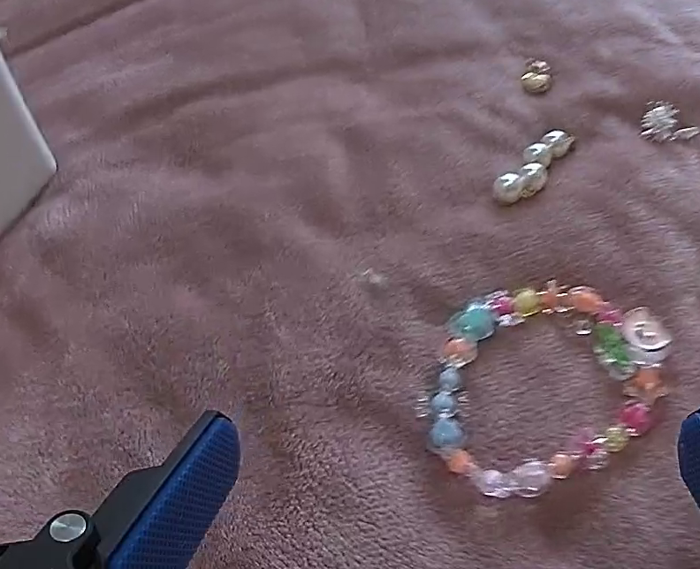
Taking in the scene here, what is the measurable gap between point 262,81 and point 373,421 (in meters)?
0.20

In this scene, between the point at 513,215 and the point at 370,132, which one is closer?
the point at 513,215

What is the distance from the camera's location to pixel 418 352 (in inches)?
6.67

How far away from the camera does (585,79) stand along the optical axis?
24.0 cm

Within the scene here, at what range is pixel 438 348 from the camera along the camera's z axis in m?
0.17

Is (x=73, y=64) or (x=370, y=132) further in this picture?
(x=73, y=64)

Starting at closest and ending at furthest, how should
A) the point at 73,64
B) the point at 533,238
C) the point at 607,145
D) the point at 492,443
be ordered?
the point at 492,443 < the point at 533,238 < the point at 607,145 < the point at 73,64

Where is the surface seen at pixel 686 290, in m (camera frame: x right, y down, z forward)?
(0.117, 0.003, 0.164)

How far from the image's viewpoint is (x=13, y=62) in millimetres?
388

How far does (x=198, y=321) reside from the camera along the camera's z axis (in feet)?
0.62

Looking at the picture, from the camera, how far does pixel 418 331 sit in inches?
6.83

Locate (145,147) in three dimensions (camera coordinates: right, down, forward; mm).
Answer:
(-111, -70, 269)

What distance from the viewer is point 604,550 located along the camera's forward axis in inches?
4.89

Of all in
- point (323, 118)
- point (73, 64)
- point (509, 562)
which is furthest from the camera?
point (73, 64)

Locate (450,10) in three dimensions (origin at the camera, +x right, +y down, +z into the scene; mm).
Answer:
(55, -166, 295)

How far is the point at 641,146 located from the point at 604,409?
127mm

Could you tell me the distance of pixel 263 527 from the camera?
5.68 inches

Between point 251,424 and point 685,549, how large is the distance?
0.13 metres

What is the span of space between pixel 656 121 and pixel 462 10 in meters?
0.14

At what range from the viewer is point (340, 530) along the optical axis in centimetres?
14.1

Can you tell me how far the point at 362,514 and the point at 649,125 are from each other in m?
0.20

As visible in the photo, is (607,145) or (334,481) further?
(607,145)

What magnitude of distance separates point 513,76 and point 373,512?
0.21m
